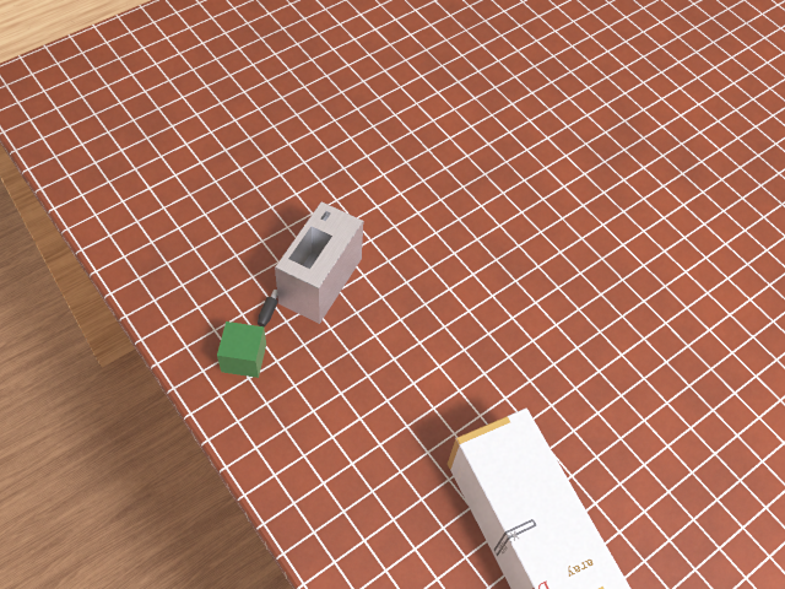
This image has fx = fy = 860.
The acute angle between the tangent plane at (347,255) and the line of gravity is 1°.
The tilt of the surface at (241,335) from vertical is 90°.
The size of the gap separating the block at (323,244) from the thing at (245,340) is 4.1 cm.
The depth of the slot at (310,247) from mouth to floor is 4.1 cm.
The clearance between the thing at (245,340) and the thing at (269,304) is 1.5 cm.
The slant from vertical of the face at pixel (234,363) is 1°.
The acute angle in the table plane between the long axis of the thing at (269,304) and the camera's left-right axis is 73°.
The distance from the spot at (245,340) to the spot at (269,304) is 5.5 cm.
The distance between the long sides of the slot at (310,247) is 2.2 cm.
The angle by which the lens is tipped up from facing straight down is 31°.
